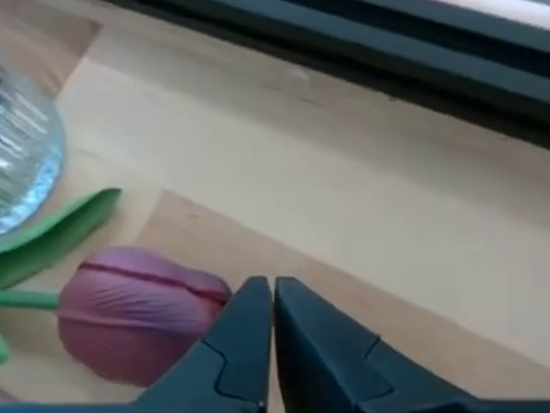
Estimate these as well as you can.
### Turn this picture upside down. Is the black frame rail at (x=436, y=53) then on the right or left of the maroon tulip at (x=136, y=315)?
left

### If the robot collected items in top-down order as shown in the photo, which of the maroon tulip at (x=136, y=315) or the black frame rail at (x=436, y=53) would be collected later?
the maroon tulip

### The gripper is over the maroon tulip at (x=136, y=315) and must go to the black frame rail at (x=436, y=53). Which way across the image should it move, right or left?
right

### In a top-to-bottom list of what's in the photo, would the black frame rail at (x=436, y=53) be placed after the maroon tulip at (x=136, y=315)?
no

